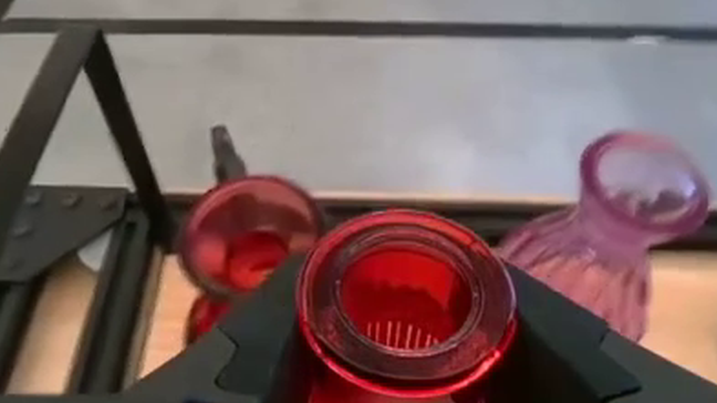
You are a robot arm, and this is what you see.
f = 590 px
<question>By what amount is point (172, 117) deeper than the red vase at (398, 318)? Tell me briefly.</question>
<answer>Measured from the camera, point (172, 117) sits behind the red vase at (398, 318) by 140.1 centimeters.</answer>
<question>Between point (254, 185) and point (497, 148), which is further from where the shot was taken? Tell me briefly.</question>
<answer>Of point (497, 148) and point (254, 185), the more remote from the camera is point (497, 148).</answer>
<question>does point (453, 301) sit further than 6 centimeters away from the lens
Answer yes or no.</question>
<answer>Yes.</answer>
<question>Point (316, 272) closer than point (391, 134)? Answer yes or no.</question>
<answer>Yes.</answer>
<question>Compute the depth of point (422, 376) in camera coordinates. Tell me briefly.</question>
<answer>Relative to the camera, point (422, 376) sits at a depth of 7.7 centimeters.</answer>
